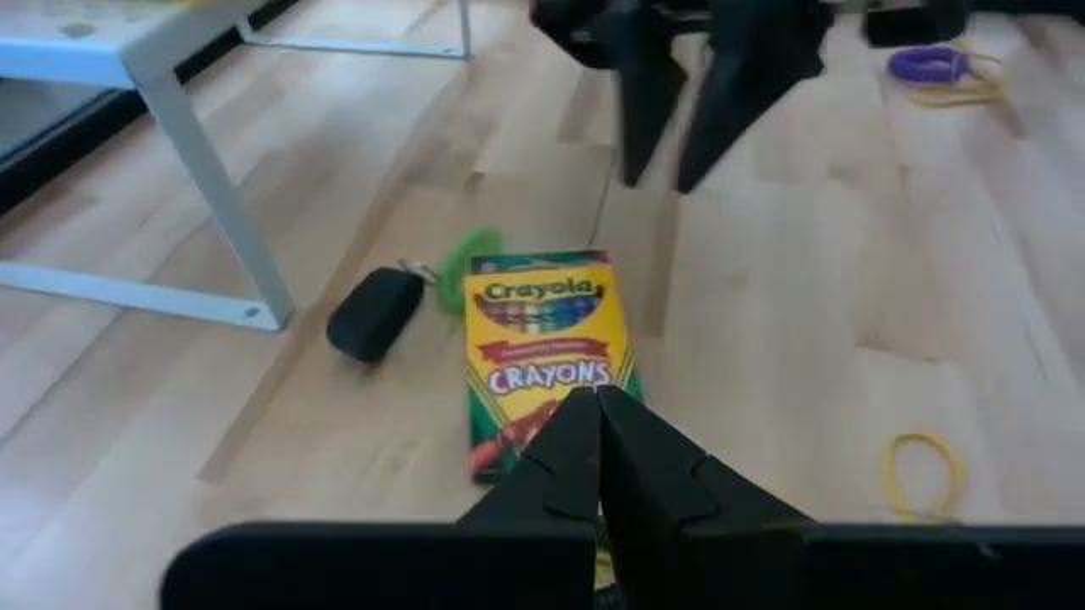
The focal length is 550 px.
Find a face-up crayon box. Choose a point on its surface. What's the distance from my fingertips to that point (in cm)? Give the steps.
Where the fingertips would meet: at (598, 406), depth ~ 11.0 cm
Face-up crayon box: at (548, 338), depth ~ 24.1 cm
Forward = object depth - fingertip depth = 24.1 - 11.0 = 13.1 cm
Right of the fingertips ~ -1.0 cm
Down from the fingertips ~ -0.7 cm
Total distance = sqrt(forward**2 + right**2 + down**2) = sqrt(13.1**2 + (-1.0)**2 + (-0.7)**2) = 13.2 cm
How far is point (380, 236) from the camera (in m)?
0.31
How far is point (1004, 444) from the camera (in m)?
0.22
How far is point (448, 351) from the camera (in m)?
0.26
